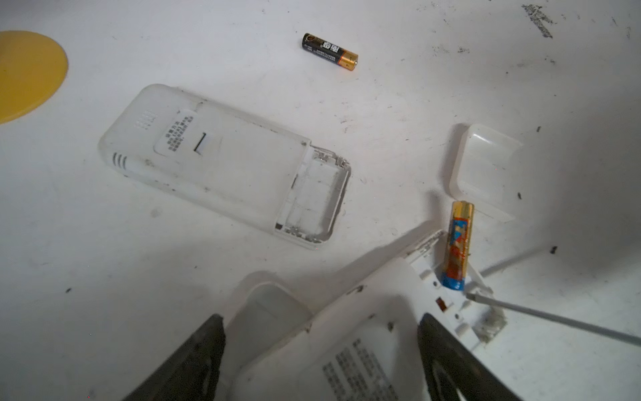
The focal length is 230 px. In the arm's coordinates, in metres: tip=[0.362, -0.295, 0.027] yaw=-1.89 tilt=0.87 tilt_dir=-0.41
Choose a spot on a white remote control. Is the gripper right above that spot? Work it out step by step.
White remote control: pixel (364, 312)
Going straight down, the gripper lands at: (316, 324)
Gap right in the image ≈ 0.022 m
Gap up in the image ≈ 0.004 m
Image right, in the arm's axes = (cos(yaw), sin(yaw)) = (cos(-1.89), sin(-1.89)) = (-0.314, -0.949)
Image up, in the arm's axes = (-sin(yaw), cos(yaw)) = (0.949, -0.314)
Move = gap right × image right + gap up × image up = 0.022 × (-0.314, -0.949) + 0.004 × (0.949, -0.314) = (-0.003, -0.022) m
Target = tip + move = (0.362, -0.295) + (-0.003, -0.022) = (0.359, -0.317) m
Distance to move = √((-0.003)² + (-0.022)²) = 0.022 m
Lined up (within 0.02 m)? 0.022 ≥ 0.02, so no
